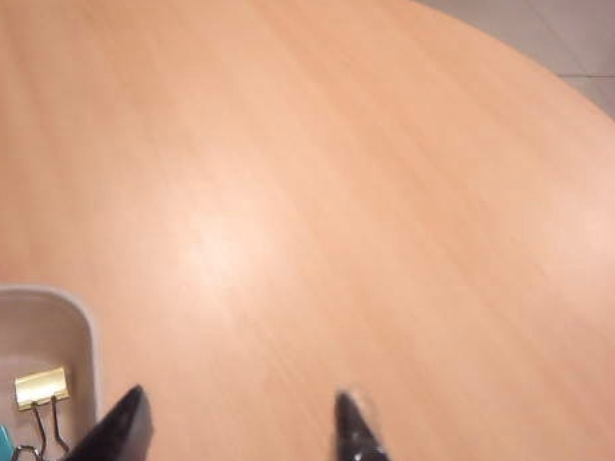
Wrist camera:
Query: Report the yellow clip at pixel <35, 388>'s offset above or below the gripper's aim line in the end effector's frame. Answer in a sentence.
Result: The gripper's vertical error to the yellow clip at pixel <35, 388>, expressed in its own frame, is 0.193 m down.
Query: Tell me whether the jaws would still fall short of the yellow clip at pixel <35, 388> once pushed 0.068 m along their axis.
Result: yes
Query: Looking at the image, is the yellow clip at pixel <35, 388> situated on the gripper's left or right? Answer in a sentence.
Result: Relative to the gripper, the yellow clip at pixel <35, 388> is on the left.
